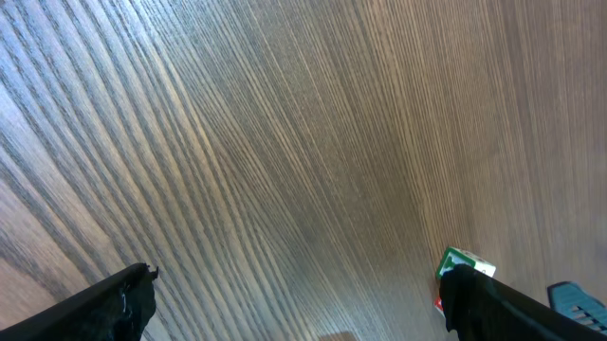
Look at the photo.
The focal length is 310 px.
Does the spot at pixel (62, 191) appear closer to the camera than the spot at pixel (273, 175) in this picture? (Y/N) Y
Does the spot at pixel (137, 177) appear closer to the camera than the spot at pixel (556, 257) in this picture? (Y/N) Y
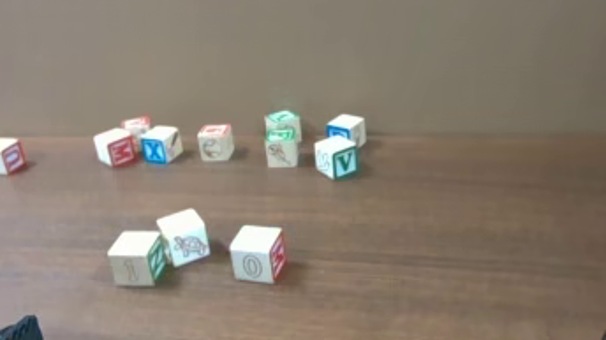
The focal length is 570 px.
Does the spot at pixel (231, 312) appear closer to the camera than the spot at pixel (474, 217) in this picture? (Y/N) Y
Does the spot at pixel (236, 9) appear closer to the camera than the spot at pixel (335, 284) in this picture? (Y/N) N
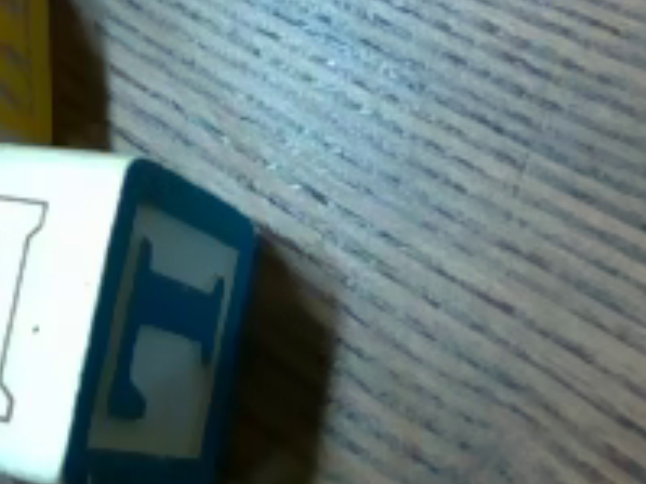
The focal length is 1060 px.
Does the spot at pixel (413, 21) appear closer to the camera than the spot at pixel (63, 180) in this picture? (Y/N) N
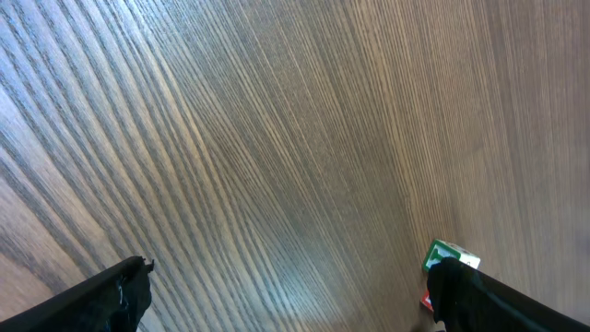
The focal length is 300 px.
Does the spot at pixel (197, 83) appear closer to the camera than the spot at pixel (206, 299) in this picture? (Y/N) Y
